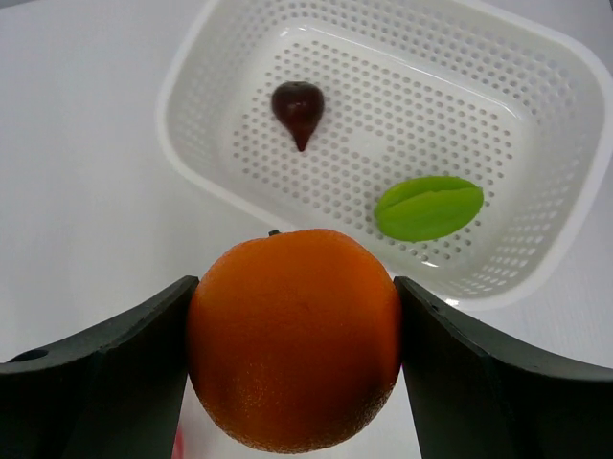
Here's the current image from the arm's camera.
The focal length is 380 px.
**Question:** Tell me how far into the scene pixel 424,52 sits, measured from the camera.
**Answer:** 37.1 cm.

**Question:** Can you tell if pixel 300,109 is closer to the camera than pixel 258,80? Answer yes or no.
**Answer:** Yes.

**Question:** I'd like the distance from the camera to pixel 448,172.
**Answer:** 37.2 cm.

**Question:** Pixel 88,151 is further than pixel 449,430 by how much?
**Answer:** 33.5 cm.

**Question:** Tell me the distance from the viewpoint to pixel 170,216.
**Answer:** 40.2 cm.

